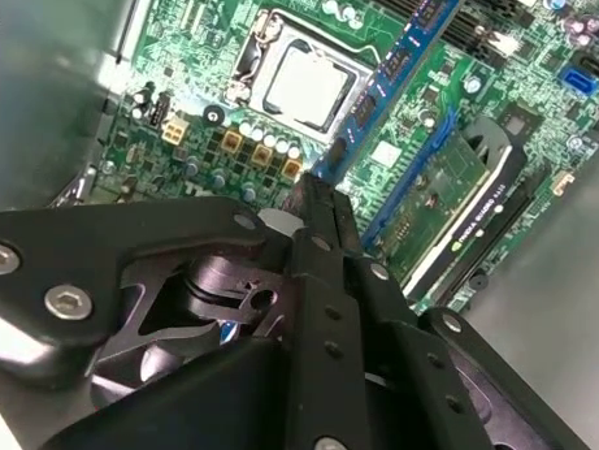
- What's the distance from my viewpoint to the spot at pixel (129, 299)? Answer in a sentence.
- The spot at pixel (129, 299) has a depth from the camera of 3.9 inches.
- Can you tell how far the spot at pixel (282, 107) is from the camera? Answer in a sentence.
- The camera depth at the spot at pixel (282, 107) is 10.7 inches.
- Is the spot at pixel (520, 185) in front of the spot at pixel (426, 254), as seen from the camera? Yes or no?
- No
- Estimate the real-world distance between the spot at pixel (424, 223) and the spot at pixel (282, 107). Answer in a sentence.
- The estimated distance from the spot at pixel (282, 107) to the spot at pixel (424, 223) is 3.7 inches.
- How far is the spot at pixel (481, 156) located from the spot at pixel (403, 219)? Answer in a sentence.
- A string stretched from the spot at pixel (481, 156) to the spot at pixel (403, 219) would measure 2.2 inches.
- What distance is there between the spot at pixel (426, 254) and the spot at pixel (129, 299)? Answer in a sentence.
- In the real scene, the spot at pixel (426, 254) and the spot at pixel (129, 299) are separated by 6.6 inches, point to point.
